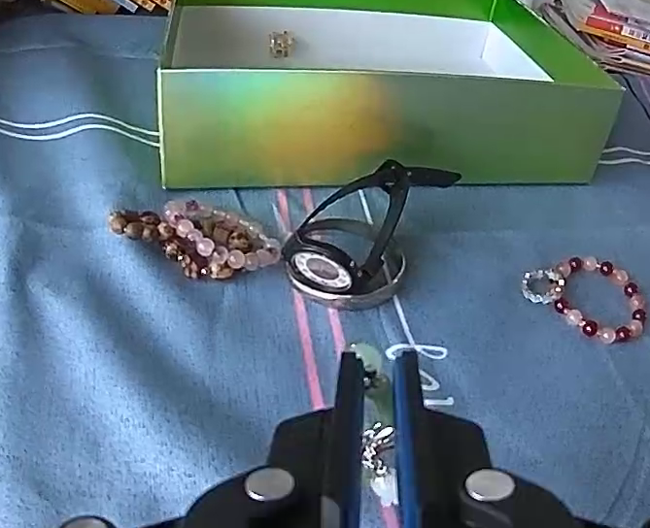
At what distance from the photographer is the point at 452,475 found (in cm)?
8.1

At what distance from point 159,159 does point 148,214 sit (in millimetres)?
65

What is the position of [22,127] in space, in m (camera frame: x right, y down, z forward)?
(-0.204, -0.087, 0.356)

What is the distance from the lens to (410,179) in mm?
312

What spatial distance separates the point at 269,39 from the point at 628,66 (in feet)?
1.188

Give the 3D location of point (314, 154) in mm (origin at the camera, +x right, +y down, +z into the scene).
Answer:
(-6, -60, 324)

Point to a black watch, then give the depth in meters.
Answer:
(344,259), 0.261 meters

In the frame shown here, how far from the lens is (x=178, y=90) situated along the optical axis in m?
0.282

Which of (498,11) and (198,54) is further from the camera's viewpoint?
(498,11)

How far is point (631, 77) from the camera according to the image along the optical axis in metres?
0.514

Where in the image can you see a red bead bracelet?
[595, 300]

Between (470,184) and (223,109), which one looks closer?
(223,109)

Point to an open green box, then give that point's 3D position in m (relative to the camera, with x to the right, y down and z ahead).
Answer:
(385, 126), at (0.032, -0.075, 0.318)

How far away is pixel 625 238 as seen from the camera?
33.5cm

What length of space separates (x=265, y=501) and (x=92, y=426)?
16.3cm

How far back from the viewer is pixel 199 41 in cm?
42.7

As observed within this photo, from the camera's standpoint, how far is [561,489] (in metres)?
0.208

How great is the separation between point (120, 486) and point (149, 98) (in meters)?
0.282

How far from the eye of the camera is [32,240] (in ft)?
0.921

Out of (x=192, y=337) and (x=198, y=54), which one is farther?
(x=198, y=54)
